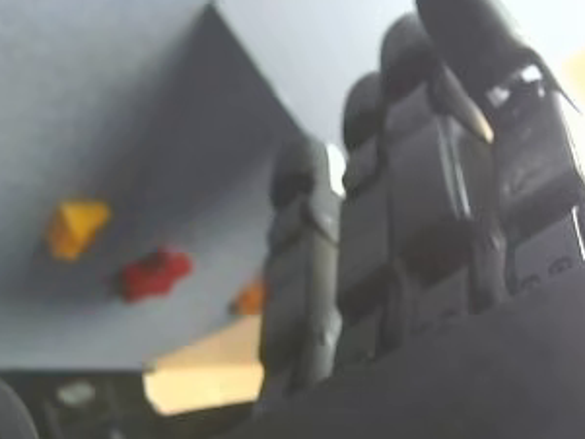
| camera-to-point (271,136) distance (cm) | 46.7 |
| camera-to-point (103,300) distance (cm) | 54.5 |
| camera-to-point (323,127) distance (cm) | 29.2 |
